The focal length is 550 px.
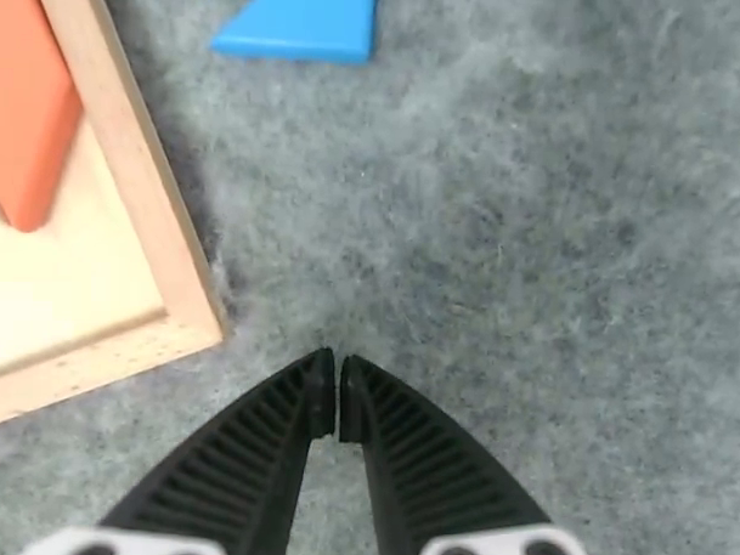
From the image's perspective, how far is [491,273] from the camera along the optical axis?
129 millimetres

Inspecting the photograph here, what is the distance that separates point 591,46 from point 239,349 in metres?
0.11

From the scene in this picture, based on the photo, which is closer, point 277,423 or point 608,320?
point 277,423

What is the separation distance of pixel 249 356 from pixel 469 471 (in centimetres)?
6.3

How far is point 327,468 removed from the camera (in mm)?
135

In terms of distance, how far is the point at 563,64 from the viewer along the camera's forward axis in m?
0.12

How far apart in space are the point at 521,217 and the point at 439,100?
3.3cm

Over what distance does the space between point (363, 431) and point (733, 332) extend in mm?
93

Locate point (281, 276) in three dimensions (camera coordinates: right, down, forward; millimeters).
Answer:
(-21, 0, 130)

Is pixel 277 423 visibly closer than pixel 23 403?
Yes

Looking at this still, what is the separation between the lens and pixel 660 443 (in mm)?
134

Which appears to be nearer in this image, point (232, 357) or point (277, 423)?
point (277, 423)

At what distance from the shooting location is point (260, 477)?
87 mm

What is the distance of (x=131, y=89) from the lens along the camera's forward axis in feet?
0.39

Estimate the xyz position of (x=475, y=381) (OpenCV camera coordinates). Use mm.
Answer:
(26, 25, 132)

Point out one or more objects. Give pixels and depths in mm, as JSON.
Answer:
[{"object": "light blue triangle", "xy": [310, 21], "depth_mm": 117}]

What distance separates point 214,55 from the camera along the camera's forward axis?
0.413 ft

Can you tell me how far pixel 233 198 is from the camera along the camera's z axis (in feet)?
0.42
